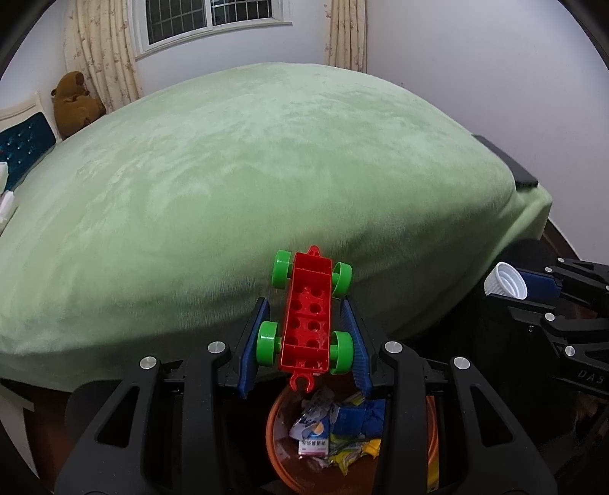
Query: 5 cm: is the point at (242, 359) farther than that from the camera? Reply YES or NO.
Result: YES
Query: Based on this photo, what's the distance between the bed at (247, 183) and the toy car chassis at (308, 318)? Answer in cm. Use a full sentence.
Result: distance from the bed at (247, 183) to the toy car chassis at (308, 318) is roughly 13 cm
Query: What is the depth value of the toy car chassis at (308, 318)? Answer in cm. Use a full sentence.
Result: Along the camera's viewing axis, the toy car chassis at (308, 318) is 10 cm out.
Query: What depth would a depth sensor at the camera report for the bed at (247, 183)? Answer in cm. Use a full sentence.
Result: From the viewpoint of this photo, the bed at (247, 183) is 18 cm away.
